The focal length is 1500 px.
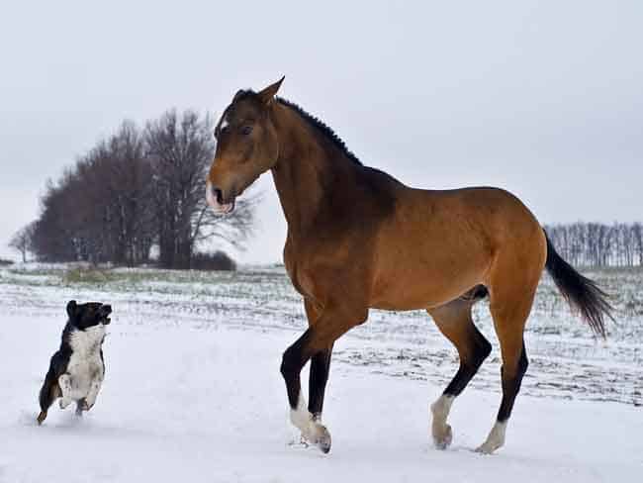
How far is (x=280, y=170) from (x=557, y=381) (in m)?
10.0

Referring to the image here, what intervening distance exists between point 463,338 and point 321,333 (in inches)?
112

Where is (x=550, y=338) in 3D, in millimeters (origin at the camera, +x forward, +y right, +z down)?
(30969, 4722, 1989)

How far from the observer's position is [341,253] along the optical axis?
9.82 metres

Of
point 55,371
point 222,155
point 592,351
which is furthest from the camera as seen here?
point 592,351

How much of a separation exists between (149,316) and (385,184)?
2440 cm

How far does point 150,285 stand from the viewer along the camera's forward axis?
61.5 metres

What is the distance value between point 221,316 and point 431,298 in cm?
2613

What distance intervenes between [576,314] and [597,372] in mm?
8403

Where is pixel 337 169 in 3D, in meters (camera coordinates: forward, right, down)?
(10.66, 0.12, -0.51)

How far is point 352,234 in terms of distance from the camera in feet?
32.8

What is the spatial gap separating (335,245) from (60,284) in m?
51.0

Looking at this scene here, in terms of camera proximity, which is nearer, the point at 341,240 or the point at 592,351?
the point at 341,240

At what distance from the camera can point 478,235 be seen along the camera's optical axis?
11055 millimetres

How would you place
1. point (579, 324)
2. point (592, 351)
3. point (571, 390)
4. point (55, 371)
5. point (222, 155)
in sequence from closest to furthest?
point (222, 155)
point (55, 371)
point (571, 390)
point (592, 351)
point (579, 324)

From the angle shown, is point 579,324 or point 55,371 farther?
point 579,324

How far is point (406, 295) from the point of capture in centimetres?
1045

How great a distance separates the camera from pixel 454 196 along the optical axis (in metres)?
11.4

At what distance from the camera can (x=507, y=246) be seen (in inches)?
443

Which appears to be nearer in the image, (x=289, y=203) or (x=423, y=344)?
(x=289, y=203)

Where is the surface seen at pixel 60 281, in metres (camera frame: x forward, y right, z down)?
(64.25, -11.15, 1.71)

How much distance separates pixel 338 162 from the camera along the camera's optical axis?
423 inches

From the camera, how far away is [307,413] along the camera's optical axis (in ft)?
31.6
